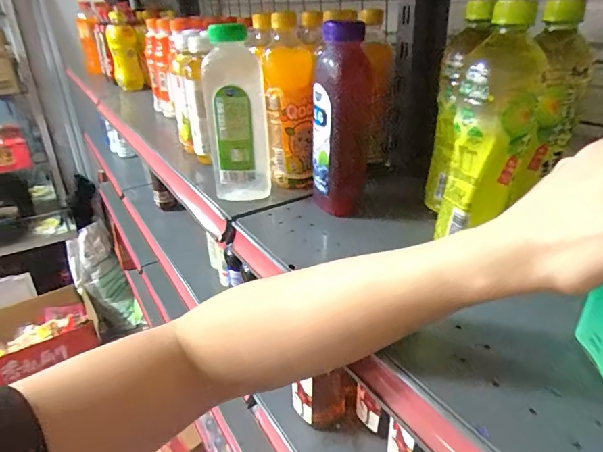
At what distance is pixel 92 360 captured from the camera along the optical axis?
313 mm

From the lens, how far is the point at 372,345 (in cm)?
28.5

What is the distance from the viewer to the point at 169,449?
1.45m

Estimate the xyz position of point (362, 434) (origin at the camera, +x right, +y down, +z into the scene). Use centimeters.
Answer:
(7.9, 27.0, 55.2)

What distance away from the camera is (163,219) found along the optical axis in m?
1.21

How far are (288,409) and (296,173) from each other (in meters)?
0.33

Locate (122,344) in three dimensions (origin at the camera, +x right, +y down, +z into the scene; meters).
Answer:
(-0.137, 0.091, 0.327)

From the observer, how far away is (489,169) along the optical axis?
35.2cm

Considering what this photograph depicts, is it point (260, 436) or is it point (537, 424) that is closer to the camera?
point (537, 424)

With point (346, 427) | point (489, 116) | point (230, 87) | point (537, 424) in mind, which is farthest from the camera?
point (346, 427)

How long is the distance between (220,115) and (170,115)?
0.51 meters

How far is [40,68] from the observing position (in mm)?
1658

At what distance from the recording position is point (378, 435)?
0.55 m

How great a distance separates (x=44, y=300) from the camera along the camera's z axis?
81.68 inches

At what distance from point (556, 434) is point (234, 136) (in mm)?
395

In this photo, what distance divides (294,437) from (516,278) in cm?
44.6

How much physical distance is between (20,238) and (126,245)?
1.467ft

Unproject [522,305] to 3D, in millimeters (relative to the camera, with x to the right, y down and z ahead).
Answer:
(172, 61, 332)

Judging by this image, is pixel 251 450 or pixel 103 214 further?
pixel 103 214

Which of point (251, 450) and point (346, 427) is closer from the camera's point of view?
point (346, 427)

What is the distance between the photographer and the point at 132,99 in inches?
47.10

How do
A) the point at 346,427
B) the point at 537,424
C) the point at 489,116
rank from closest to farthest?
the point at 537,424, the point at 489,116, the point at 346,427

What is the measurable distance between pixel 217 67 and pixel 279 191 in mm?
173
